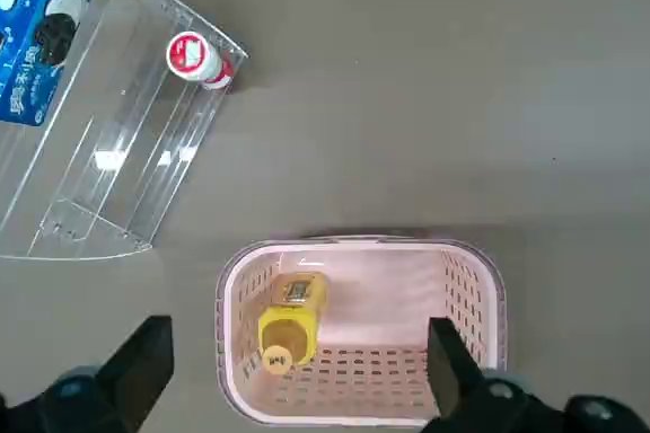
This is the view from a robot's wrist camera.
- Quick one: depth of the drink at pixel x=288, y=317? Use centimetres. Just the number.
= 45
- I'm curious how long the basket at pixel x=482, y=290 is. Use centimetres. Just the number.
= 30
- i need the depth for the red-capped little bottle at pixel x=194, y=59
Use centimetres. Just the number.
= 51
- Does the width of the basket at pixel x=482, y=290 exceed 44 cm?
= No.
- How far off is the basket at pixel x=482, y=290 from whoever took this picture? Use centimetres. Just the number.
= 46
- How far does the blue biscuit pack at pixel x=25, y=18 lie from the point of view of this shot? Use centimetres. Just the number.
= 38
